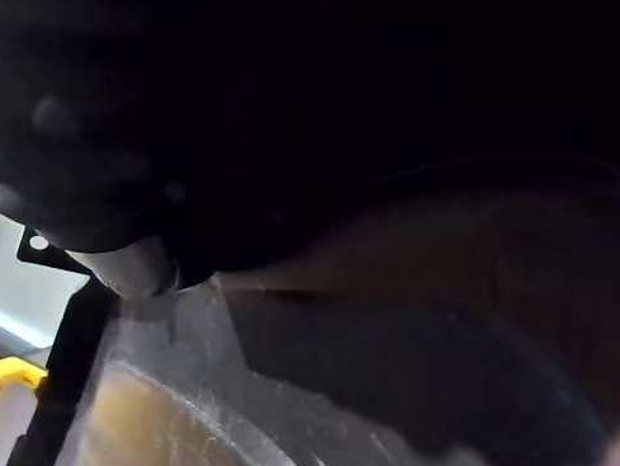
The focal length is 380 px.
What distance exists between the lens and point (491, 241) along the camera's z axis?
0.069 metres

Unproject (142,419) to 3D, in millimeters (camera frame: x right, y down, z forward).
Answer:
(-39, 44, 87)

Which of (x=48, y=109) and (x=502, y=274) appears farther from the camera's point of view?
(x=502, y=274)

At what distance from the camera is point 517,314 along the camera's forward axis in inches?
2.60

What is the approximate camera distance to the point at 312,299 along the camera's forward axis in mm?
77

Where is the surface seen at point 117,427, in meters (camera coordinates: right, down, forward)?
(-0.052, 0.052, 0.099)

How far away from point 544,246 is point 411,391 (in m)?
0.034

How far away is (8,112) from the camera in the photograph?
0.045 metres

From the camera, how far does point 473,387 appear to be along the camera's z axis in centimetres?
6.7

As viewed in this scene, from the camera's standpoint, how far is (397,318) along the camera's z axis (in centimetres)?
7.2

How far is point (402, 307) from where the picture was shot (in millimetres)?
72

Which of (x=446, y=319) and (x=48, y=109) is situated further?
(x=446, y=319)

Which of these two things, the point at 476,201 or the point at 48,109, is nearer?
the point at 48,109

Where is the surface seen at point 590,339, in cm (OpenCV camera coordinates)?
(4.4, 1.7, 6.1)

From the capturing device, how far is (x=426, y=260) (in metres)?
0.072

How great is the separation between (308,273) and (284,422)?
0.033 meters

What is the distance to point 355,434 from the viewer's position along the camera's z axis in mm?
74

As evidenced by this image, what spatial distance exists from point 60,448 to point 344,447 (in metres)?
0.115

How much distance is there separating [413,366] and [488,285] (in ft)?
0.065

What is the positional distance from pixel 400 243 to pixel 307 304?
0.022m

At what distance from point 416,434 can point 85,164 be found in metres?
0.070
